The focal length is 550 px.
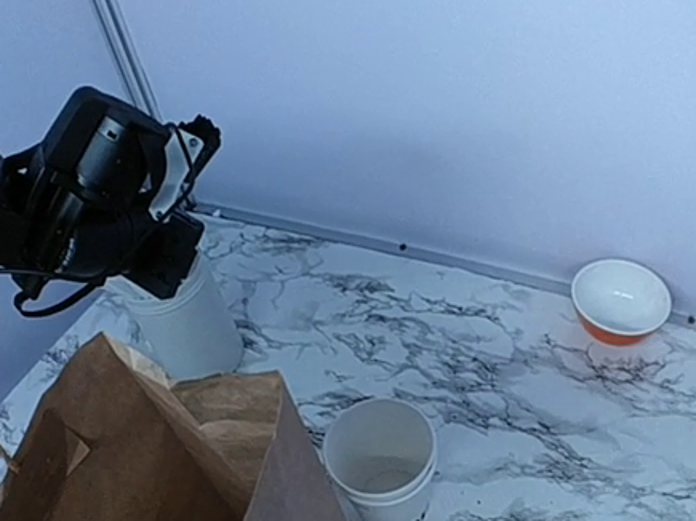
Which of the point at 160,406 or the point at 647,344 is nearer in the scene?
the point at 160,406

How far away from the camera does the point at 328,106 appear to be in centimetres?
70.5

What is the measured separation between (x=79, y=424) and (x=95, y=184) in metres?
0.145

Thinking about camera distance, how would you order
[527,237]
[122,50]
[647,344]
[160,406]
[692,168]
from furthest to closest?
[122,50] > [527,237] > [647,344] > [692,168] > [160,406]

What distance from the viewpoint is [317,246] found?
2.655 feet

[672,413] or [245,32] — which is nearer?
[672,413]

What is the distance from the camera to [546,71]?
1.735ft

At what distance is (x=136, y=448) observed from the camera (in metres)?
0.311

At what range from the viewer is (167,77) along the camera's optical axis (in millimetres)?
821

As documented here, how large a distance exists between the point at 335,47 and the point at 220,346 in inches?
15.10

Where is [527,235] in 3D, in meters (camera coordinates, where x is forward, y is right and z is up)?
(0.675, 0.226, 0.033)

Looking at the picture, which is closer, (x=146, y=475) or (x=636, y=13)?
(x=146, y=475)

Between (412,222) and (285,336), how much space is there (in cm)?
23.7

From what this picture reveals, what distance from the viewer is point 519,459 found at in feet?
1.654

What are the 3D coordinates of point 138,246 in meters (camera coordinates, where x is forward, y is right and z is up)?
(0.404, -0.161, 0.012)

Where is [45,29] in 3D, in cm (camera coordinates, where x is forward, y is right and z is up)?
(69.2, -44.3, 35.4)

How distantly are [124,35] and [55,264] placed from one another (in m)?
0.619

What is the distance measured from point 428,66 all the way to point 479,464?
1.409 ft

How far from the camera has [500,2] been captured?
50.4cm

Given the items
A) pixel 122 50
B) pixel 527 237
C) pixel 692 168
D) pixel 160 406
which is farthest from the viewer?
pixel 122 50

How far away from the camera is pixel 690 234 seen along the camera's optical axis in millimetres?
546

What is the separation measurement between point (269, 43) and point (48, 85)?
1.139 ft

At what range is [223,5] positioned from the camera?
67.4 cm
